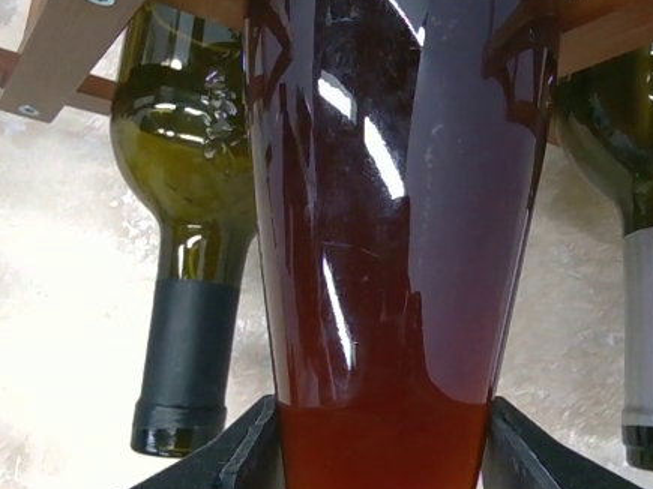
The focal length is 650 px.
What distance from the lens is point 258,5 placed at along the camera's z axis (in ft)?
0.40

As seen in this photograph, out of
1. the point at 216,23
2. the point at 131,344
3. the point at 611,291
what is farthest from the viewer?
the point at 131,344

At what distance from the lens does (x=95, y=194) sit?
1.129 ft

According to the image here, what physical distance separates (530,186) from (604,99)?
0.08m

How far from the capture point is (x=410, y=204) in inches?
4.51

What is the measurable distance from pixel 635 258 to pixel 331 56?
4.76 inches

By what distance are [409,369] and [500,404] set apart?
0.081 ft

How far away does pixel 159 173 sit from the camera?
0.720ft

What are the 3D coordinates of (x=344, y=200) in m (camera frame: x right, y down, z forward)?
(0.003, -0.008, 0.116)

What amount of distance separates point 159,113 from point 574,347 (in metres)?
0.19

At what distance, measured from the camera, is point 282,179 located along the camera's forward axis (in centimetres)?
12.1

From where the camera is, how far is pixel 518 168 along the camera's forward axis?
120 mm

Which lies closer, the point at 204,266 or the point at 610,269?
the point at 204,266

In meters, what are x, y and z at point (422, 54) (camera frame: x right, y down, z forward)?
(0.017, -0.034, 0.114)

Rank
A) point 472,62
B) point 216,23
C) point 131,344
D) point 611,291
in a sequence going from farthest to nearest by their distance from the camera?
point 131,344 → point 611,291 → point 216,23 → point 472,62

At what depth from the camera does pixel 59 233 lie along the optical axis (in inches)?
13.55

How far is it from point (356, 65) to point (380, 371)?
0.06 m

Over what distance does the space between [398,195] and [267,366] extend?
201mm

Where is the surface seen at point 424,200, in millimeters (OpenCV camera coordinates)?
(17, -8, 115)

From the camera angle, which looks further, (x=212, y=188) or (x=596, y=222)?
(x=596, y=222)

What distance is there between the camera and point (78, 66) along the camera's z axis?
0.20m

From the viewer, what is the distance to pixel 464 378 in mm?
120

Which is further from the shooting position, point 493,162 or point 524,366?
point 524,366
